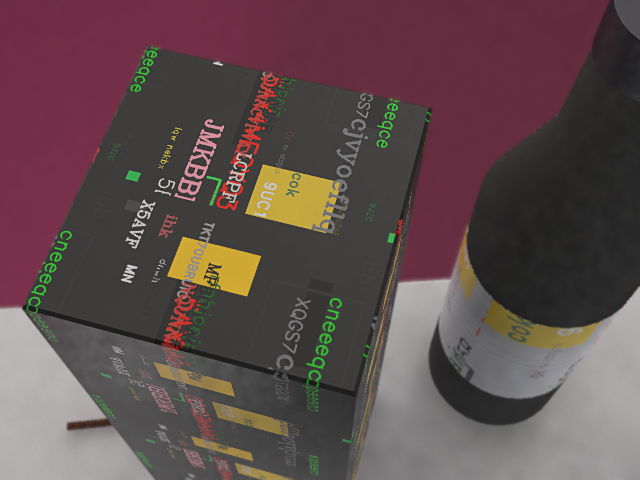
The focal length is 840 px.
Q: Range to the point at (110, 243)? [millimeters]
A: Approximately 179 millimeters.
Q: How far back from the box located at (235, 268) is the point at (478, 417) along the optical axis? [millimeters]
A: Approximately 196 millimeters.
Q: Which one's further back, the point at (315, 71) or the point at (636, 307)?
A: The point at (315, 71).
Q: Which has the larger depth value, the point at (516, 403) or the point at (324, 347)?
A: The point at (516, 403).
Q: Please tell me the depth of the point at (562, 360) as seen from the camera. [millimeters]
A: Approximately 306 millimeters.
